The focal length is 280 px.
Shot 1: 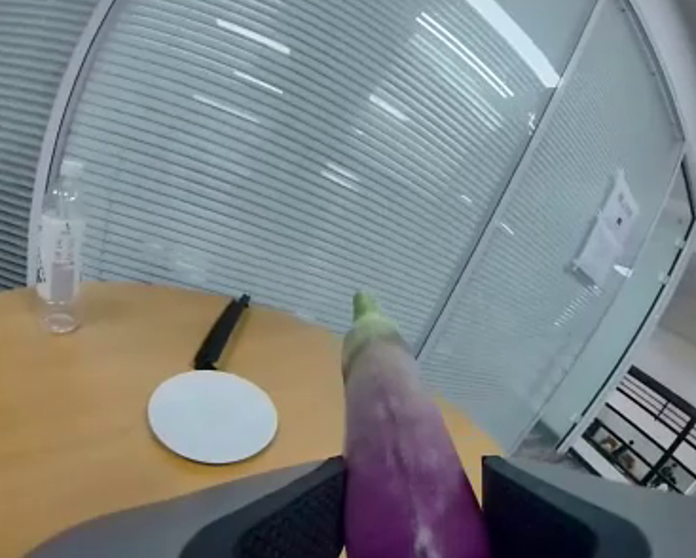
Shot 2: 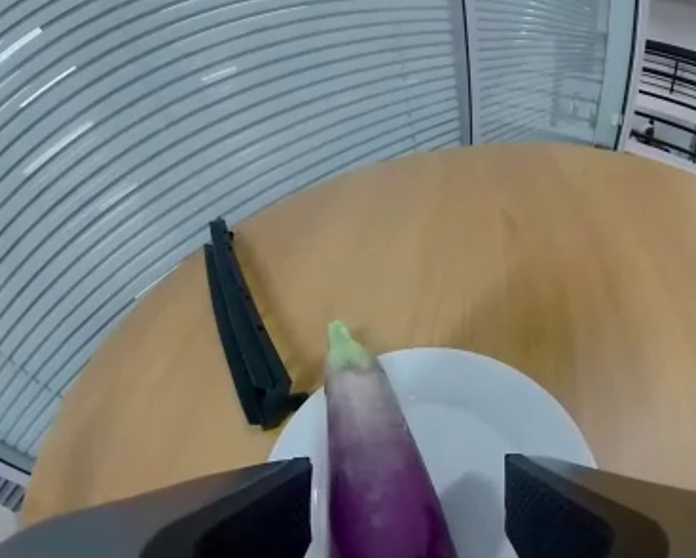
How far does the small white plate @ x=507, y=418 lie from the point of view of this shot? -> 4.5 inches
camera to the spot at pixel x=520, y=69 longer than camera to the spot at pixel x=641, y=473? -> Yes
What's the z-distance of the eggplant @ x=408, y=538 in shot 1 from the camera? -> 2.4 inches
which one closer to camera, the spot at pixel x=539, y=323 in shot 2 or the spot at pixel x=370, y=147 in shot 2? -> The spot at pixel x=539, y=323 in shot 2
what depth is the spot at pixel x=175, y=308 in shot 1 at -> 21.2 inches
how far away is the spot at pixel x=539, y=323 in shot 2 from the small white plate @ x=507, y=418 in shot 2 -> 2.9 inches
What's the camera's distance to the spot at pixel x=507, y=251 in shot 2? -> 8.3 inches
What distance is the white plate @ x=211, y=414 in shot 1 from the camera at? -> 12.8 inches
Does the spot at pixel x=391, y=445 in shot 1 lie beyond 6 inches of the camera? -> No
